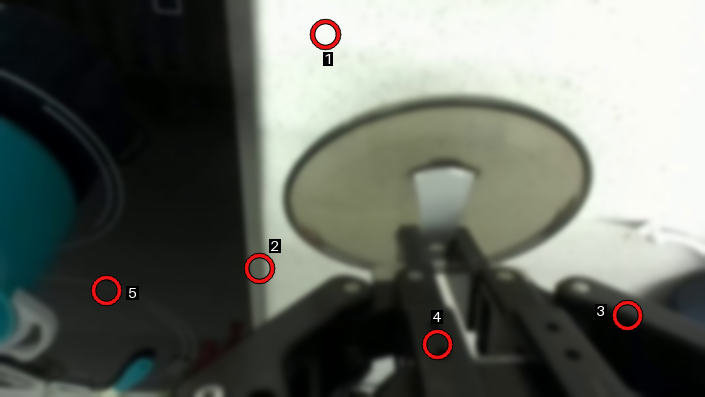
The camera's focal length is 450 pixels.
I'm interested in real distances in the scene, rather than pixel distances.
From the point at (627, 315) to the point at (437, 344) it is 5.1 centimetres.
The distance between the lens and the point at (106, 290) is 34.0 centimetres.
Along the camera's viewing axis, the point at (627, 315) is 10.8 centimetres out.
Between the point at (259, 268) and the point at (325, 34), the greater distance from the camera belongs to the point at (259, 268).
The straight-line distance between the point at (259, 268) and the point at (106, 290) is 12.4 centimetres.
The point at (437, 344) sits 9.2 centimetres from the camera.
